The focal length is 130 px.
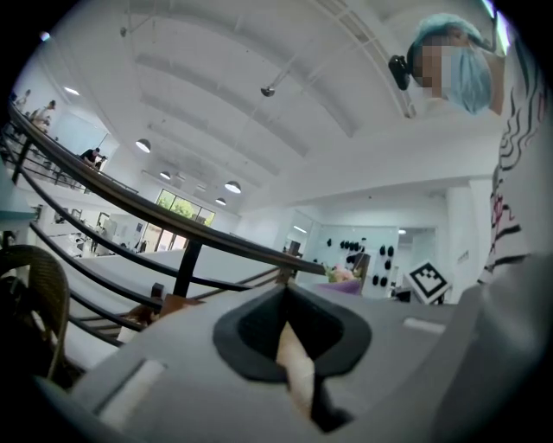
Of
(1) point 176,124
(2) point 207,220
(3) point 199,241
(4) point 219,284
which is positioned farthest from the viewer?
(2) point 207,220

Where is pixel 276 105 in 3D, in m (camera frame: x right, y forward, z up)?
(-0.132, 2.574, 2.857)

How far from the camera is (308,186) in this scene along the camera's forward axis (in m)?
3.219

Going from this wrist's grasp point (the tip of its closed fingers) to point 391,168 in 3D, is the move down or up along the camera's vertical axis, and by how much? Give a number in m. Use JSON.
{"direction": "up", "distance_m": 0.939}

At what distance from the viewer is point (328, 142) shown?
3.170 metres

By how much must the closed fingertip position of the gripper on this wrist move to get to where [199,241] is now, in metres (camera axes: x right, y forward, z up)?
(-0.382, 0.422, -0.039)

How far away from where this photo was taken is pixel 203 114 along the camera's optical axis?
9.810ft

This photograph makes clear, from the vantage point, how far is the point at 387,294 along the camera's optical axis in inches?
106.60

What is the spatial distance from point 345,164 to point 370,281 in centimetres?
332.2

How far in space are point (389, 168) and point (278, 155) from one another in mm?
3289

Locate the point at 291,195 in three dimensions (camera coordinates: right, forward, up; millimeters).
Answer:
(288, 3617, 719)

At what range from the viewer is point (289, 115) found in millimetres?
2769

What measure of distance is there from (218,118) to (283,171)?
279.5 cm

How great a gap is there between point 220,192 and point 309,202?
454.3cm

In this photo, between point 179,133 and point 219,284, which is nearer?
point 219,284

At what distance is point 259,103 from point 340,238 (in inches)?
194.37

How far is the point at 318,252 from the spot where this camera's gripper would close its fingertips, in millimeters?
5323

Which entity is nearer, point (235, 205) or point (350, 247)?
point (350, 247)

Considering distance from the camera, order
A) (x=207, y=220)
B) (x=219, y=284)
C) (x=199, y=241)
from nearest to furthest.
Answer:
(x=199, y=241) < (x=219, y=284) < (x=207, y=220)

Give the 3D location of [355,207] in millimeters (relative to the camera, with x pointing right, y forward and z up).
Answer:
(2667, 4320, 515)

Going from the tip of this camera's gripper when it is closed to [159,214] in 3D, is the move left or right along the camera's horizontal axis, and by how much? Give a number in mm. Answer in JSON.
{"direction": "left", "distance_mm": 516}

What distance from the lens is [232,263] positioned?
6.854 ft

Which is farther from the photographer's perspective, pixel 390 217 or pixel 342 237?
pixel 342 237

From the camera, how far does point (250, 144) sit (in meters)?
3.888

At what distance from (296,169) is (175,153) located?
499.2cm

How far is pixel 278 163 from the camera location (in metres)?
4.426

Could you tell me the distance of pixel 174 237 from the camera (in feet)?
15.069
